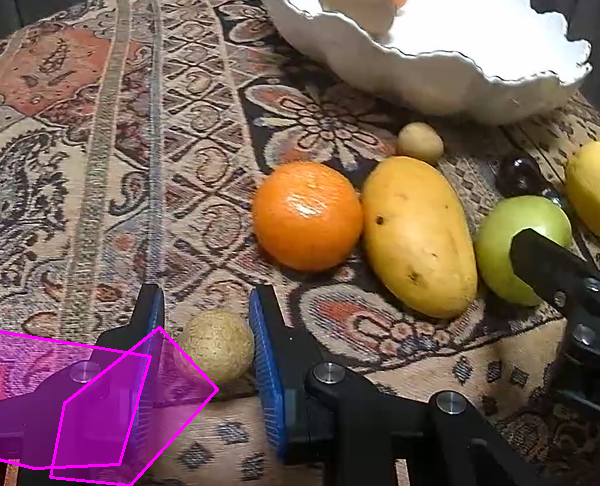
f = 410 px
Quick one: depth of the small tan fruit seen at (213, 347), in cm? Somewhere near 10.5cm.
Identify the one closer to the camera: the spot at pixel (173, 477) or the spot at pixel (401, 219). That's the spot at pixel (173, 477).
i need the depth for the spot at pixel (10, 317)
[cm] The spot at pixel (10, 317) sits about 13.3cm away.
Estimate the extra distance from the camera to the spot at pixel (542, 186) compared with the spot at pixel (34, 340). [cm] The spot at pixel (542, 186) is 7.2cm farther back.
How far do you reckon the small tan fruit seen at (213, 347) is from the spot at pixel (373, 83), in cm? That's roughly 18.2cm.
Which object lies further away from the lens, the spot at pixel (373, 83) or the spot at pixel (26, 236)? The spot at pixel (373, 83) is farther.
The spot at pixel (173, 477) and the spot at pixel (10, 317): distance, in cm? Roughly 9.2cm in a straight line.
